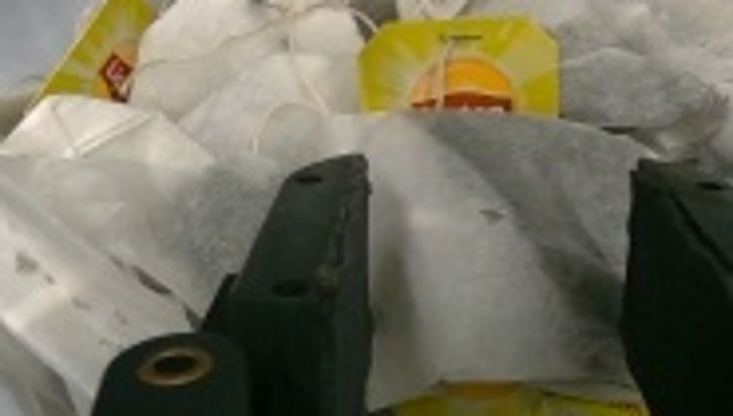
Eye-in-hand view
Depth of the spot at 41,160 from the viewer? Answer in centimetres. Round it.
About 11 cm.

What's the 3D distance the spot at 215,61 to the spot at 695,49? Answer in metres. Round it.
About 0.07 m.

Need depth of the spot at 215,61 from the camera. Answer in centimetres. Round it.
About 13 cm.

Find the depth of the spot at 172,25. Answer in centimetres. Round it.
About 13 cm.

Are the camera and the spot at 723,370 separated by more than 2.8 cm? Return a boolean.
True

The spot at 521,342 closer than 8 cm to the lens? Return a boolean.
False

